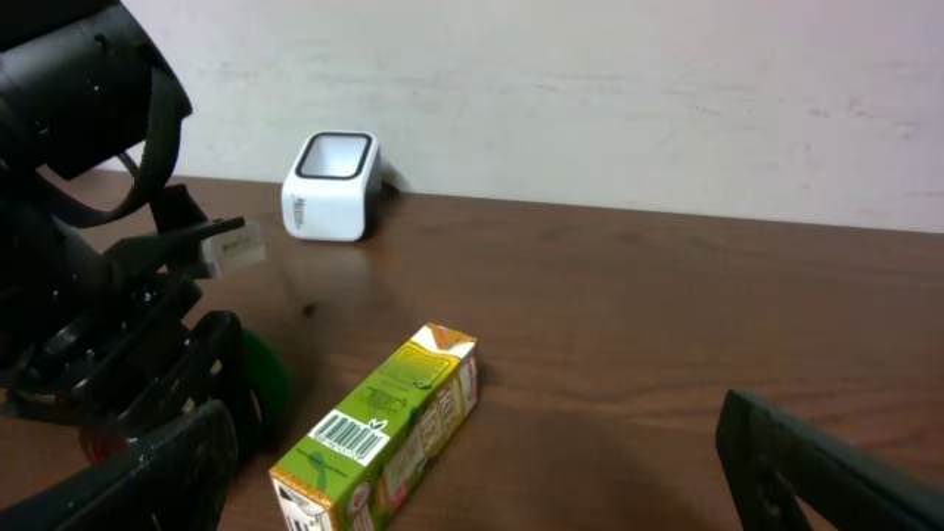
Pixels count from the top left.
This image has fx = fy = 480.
- Left/right offset of the carton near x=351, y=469 with respect to the end effector? A rough figure will do. Write numbers in words.
- left by five centimetres
- How far does the hand have to reach forward to get level with the carton? A rough figure will do. Write numbers in words.
- eight centimetres
